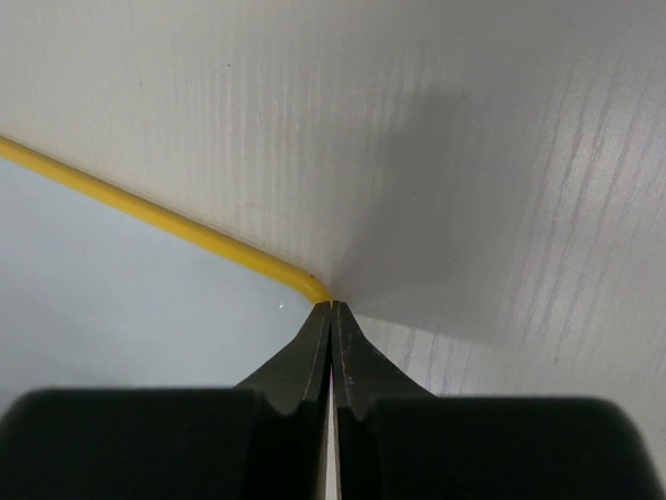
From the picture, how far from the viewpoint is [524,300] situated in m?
0.132

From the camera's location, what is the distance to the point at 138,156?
0.157 metres

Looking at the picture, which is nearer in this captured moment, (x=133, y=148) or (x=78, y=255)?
(x=133, y=148)

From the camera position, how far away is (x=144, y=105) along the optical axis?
0.149 m

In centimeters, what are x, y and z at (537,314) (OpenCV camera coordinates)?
(6.3, 2.0, 13.3)

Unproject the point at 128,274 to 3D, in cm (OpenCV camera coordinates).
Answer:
(-8.5, 1.0, 18.1)

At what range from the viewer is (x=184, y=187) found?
0.156m

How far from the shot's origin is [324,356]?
0.098 meters

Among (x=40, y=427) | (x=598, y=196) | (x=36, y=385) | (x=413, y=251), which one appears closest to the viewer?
(x=40, y=427)

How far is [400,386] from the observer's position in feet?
0.260

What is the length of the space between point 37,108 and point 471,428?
19.1 centimetres

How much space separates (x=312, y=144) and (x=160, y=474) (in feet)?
0.381

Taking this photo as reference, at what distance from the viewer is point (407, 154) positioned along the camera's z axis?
0.417ft

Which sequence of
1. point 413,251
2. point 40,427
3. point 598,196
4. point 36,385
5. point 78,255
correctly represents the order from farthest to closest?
point 36,385 > point 78,255 > point 413,251 > point 598,196 > point 40,427

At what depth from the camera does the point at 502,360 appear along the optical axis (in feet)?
0.467

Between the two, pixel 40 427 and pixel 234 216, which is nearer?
pixel 40 427

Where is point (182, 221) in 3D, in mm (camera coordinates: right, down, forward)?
(-56, -11, 162)

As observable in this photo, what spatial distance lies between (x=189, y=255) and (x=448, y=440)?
151 millimetres

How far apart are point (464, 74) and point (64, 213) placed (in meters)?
0.162

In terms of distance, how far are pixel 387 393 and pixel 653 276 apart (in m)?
0.091

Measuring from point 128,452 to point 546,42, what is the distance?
0.393 feet

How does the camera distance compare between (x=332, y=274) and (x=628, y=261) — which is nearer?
(x=628, y=261)

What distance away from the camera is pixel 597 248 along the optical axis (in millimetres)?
120
